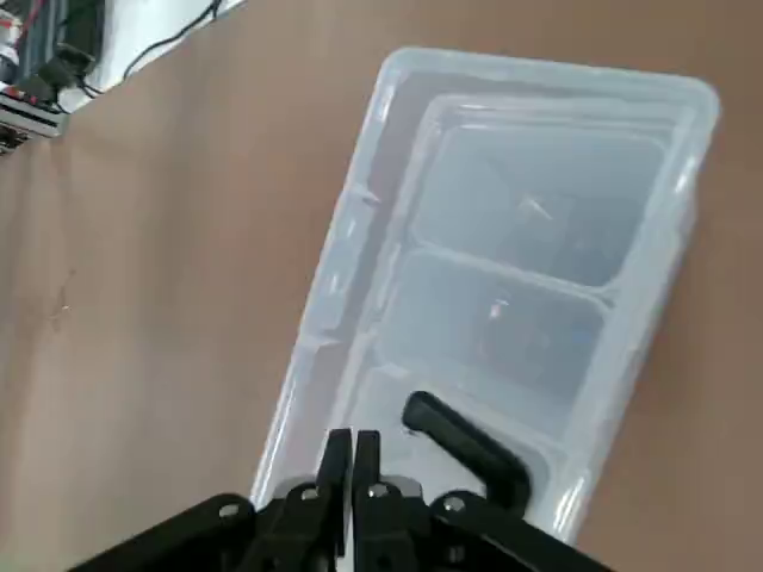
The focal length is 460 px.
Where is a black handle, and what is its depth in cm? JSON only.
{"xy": [465, 451], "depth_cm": 15.8}
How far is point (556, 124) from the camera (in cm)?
19.9
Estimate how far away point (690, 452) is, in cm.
20.2
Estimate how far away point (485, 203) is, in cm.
22.0
